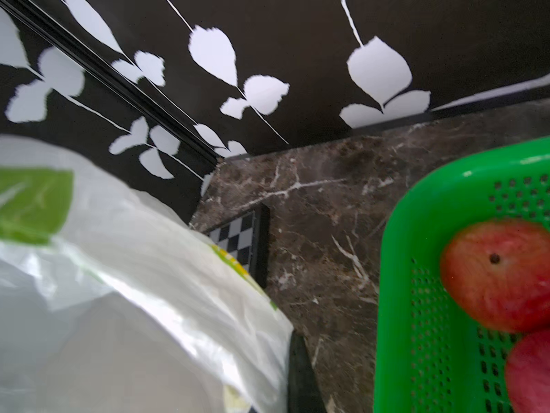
Prompt: How far does the camera sit from the spot at pixel (444, 357)? Use centimetres. Number only.
Response: 17.2

Prompt: How far is the spot at pixel (369, 103) to the spot at pixel (192, 161)? Use centimetres. Number only.
Response: 53.1

Prompt: Of the spot at pixel (528, 207) and the spot at pixel (147, 183), is the latter farther from the camera? (Y/N)
Response: Y

Prompt: Tell me the distance from the viewpoint to the spot at pixel (369, 103). Use centimetres. Number only.
Response: 37.0

Prompt: From this vantage point, how far off is the spot at pixel (308, 194)? Use centimetres. Number only.
Response: 39.4

Prompt: What distance separates the spot at pixel (308, 194) from the spot at pixel (528, 207)? Use centimetres. Number only.
Response: 26.8

Prompt: Is the spot at pixel (192, 161) more remote from the camera than the spot at pixel (165, 79)? (Y/N)
Response: Y

Prompt: Roughly how far is the spot at pixel (165, 79) from the spot at pixel (147, 183) in the actual scene? Use centimetres. Number only.
Response: 25.4

